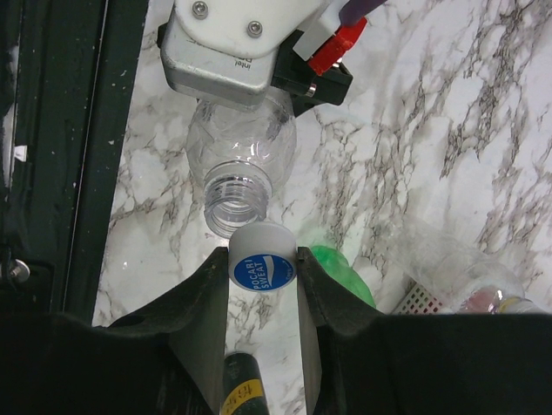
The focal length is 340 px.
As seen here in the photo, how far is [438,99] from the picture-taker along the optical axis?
1.317 ft

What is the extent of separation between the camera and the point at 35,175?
0.35 m

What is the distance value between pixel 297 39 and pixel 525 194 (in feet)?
1.59

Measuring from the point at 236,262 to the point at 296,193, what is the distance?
27.6cm

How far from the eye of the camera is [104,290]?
0.40 m

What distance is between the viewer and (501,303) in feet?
0.91

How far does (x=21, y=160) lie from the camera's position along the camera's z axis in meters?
0.34

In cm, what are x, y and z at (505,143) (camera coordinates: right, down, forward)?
(29.9, -8.3, 43.8)

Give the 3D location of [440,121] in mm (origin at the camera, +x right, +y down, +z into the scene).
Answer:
(199, -104, 411)

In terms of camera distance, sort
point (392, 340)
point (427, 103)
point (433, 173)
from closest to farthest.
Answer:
point (392, 340) < point (427, 103) < point (433, 173)

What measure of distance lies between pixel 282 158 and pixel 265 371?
0.40m

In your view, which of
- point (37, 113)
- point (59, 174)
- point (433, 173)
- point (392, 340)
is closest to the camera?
point (392, 340)

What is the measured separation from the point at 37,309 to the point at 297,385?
0.36 meters

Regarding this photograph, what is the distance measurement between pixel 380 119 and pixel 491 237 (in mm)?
254

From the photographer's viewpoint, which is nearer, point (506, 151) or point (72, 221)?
point (72, 221)

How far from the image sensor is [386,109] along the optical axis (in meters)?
0.39

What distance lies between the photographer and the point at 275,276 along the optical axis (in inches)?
5.61

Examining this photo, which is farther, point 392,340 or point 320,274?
point 320,274

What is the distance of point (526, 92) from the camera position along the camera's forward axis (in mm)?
421

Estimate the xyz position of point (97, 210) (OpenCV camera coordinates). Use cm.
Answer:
(-19.8, 0.3, 37.7)

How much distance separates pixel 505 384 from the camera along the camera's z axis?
30 mm

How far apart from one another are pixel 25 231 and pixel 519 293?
0.48 metres

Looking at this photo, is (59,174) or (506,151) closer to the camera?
(59,174)
